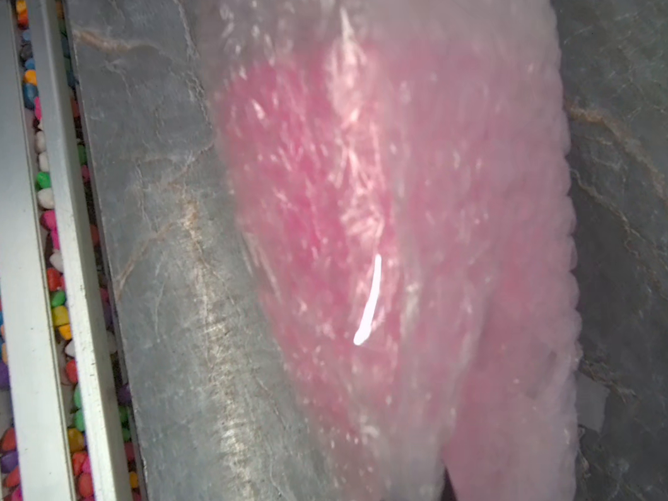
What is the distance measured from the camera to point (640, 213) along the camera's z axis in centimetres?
20.8

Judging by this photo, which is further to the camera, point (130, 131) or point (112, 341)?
point (130, 131)

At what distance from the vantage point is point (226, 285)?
22.6cm

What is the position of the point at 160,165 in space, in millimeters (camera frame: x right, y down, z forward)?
(-88, -42, 244)

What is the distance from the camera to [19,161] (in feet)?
0.836

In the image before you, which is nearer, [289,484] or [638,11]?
[289,484]

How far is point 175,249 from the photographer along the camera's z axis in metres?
0.233

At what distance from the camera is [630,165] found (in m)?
0.214

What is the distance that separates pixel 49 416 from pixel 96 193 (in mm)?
102

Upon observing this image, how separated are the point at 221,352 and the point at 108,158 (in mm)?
114

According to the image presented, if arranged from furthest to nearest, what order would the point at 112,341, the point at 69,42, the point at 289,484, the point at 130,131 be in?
the point at 69,42
the point at 130,131
the point at 112,341
the point at 289,484

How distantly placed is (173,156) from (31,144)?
0.076m

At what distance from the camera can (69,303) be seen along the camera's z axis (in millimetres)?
237

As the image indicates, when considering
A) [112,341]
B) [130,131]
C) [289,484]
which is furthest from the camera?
[130,131]

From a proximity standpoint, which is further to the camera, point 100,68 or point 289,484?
point 100,68

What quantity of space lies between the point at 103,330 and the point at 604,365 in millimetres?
249

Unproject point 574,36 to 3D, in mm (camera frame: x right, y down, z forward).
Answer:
(145, -121, 234)

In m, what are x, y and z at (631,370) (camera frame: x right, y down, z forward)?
(0.151, 0.057, 0.193)

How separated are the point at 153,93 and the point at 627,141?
267 millimetres

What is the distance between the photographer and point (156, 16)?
26.4cm

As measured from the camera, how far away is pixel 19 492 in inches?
8.77

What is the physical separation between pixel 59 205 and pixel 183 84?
3.38 inches

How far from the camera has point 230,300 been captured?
0.737 ft
